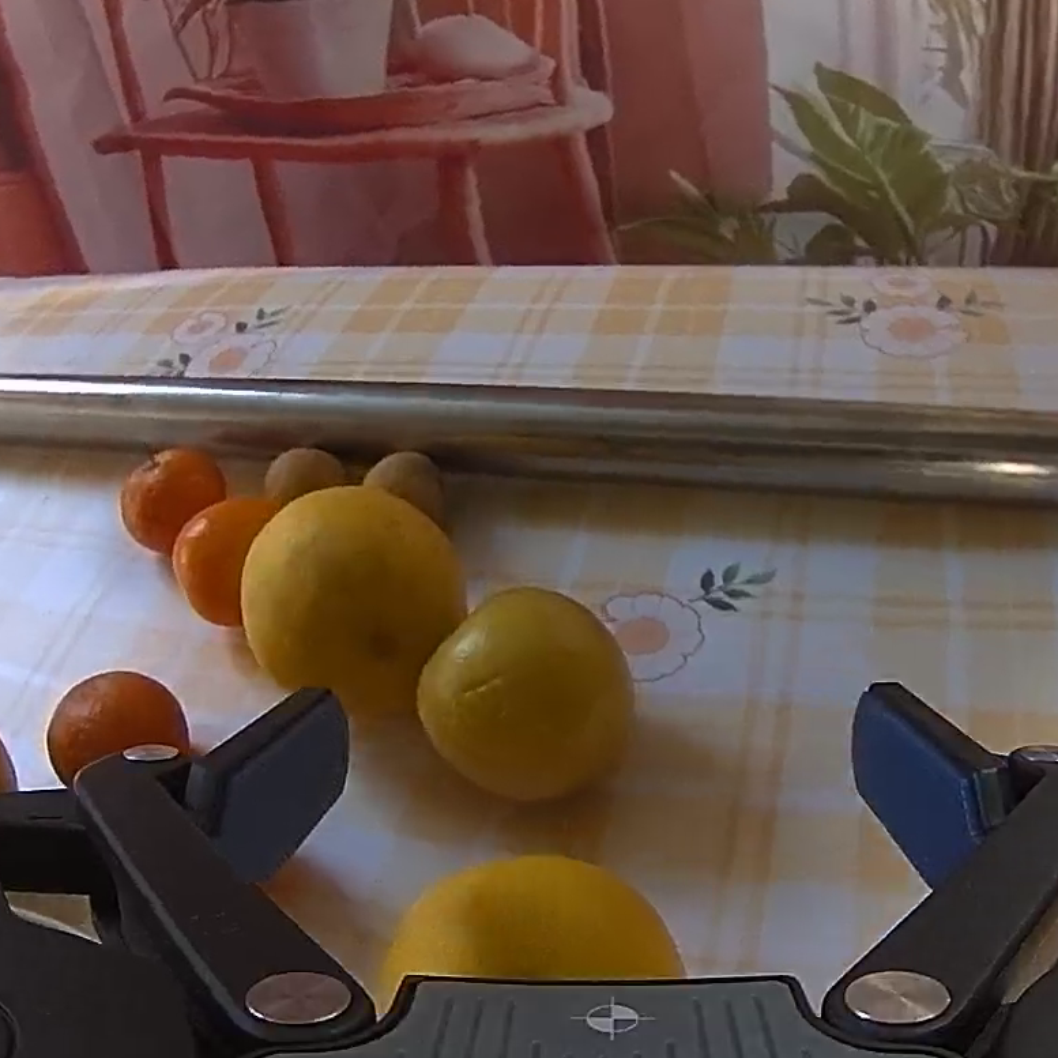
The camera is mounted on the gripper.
1. How wide should I open the fingers to get around the big yellow lemon at 529,692 (cm)? Return JSON.
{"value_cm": 4.5}
2. How far does the big yellow lemon at 529,692 sit from the orange at 211,545 (cm)? Return JSON.
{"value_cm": 11.0}
3. What's the z-distance of the orange at 211,545 from the camera (cm)? Return JSON.
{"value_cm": 25.9}
4. Estimate the camera's range to the big yellow lemon at 529,692. I need it in cm. Return JSON.
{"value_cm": 20.2}
